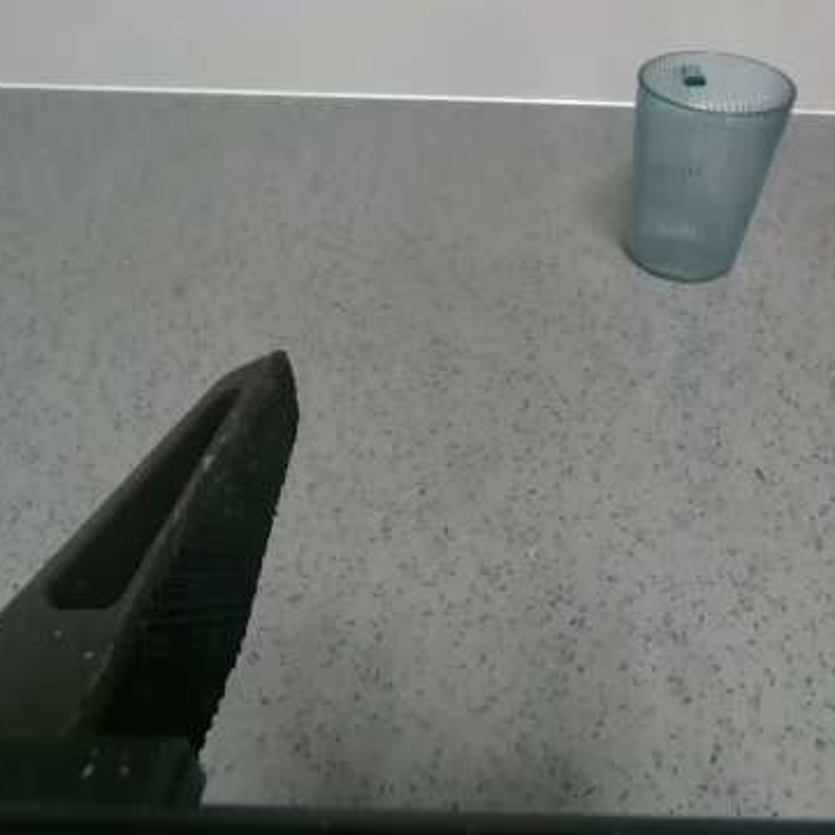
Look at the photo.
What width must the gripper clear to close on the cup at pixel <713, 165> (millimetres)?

73 mm

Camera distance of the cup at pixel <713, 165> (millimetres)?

392 mm

